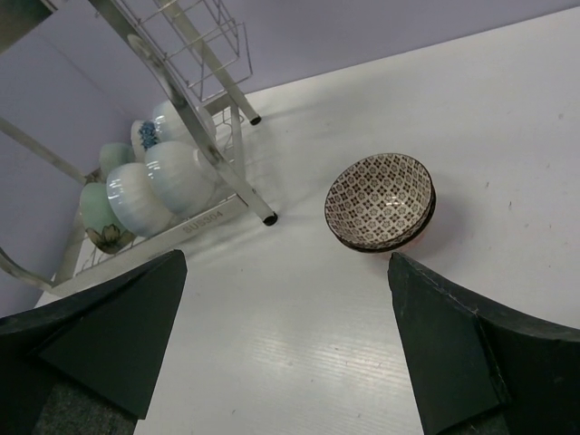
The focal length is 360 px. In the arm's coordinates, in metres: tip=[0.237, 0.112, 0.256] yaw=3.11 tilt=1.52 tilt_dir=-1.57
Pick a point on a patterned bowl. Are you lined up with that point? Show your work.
Patterned bowl: at (381, 201)
Where the gripper would land, going straight down: (421, 381)
Offset right in the picture ≈ -0.003 m
Offset up in the picture ≈ 0.195 m
Picture right, in the arm's axes = (cos(yaw), sin(yaw)) = (cos(3.11), sin(3.11)) = (-1.000, 0.032)
Picture up, in the arm's axes = (-sin(yaw), cos(yaw)) = (-0.032, -1.000)
Move = offset right × picture right + offset up × picture up = -0.003 × (-1.000, 0.032) + 0.195 × (-0.032, -1.000) = (-0.003, -0.195) m
Target = tip + move = (0.237, 0.112) + (-0.003, -0.195) = (0.234, -0.083) m
Length of the move = √((-0.003)² + (-0.195)²) = 0.195 m
Lined up (within 0.02 m)? 0.195 ≥ 0.02, so no
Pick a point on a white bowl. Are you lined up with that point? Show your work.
White bowl: at (140, 210)
Where the gripper would land, going straight down: (421, 381)
Offset right in the picture ≈ -0.327 m
Offset up in the picture ≈ 0.234 m
Picture right, in the arm's axes = (cos(yaw), sin(yaw)) = (cos(3.11), sin(3.11)) = (-1.000, 0.032)
Picture up, in the arm's axes = (-sin(yaw), cos(yaw)) = (-0.032, -1.000)
Move = offset right × picture right + offset up × picture up = -0.327 × (-1.000, 0.032) + 0.234 × (-0.032, -1.000) = (0.320, -0.244) m
Target = tip + move = (0.237, 0.112) + (0.320, -0.244) = (0.557, -0.132) m
Length of the move = √(0.320² + (-0.244)²) = 0.402 m
Lined up (within 0.02 m)? 0.402 ≥ 0.02, so no
